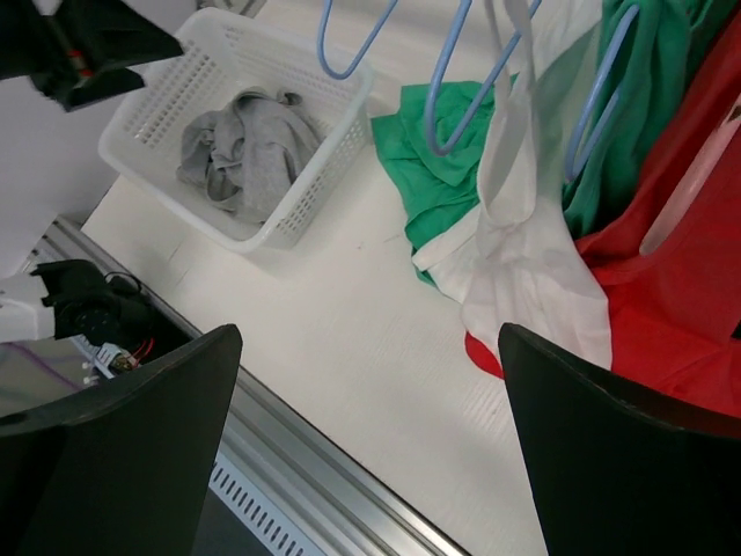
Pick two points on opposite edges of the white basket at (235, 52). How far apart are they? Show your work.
Real span ≈ 26.2 cm
Edge pixels: (178, 215), (304, 40)
Apparent span = √((304 - 178)² + (215 - 40)²) = 216 px
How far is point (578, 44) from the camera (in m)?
0.27
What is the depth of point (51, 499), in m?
0.07
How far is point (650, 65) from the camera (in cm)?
17.7
